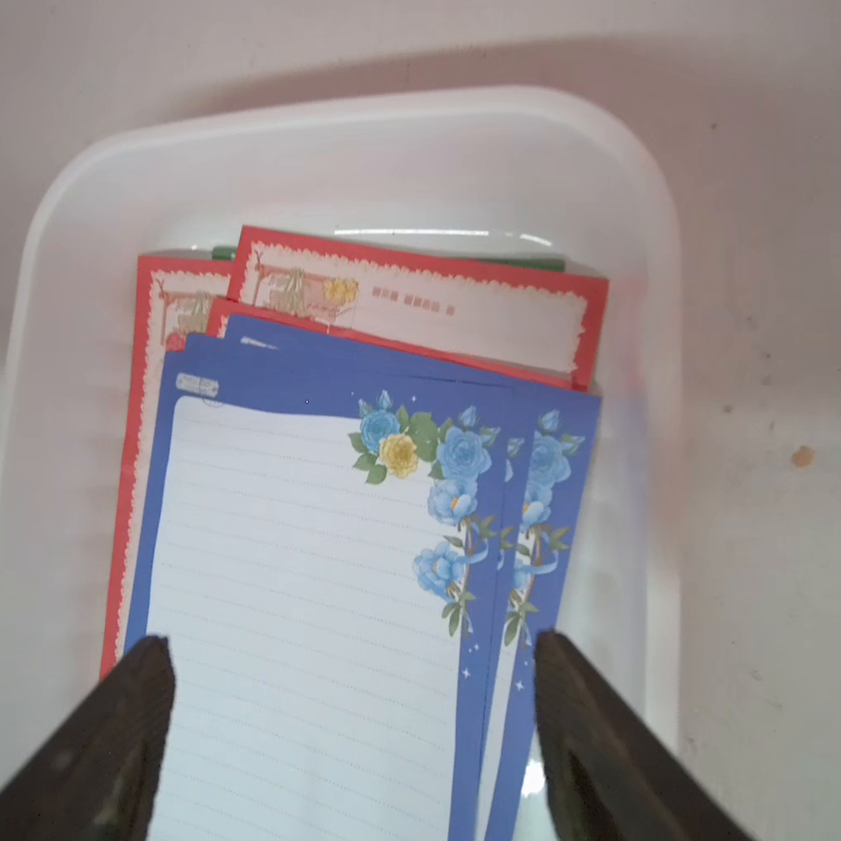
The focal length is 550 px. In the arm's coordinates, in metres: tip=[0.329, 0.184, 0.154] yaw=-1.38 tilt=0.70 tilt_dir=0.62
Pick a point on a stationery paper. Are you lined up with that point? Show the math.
Stationery paper: at (517, 316)
Where the gripper would land if lowered straight down: (474, 540)
Error right in the image: about 0.021 m
Error up in the image: about 0.086 m
Image right, in the arm's axes = (cos(yaw), sin(yaw)) = (cos(-1.38), sin(-1.38)) = (0.190, -0.982)
Image up, in the arm's axes = (-sin(yaw), cos(yaw)) = (0.982, 0.190)
Move = error right * image right + error up * image up = 0.021 * (0.190, -0.982) + 0.086 * (0.982, 0.190) = (0.088, -0.004) m
Goal = tip + move = (0.329, 0.184) + (0.088, -0.004) = (0.417, 0.180) m
Length of the move = sqrt(0.088^2 + (-0.004)^2) = 0.088 m
Lined up (within 0.02 m)? 0.088 >= 0.02, so no
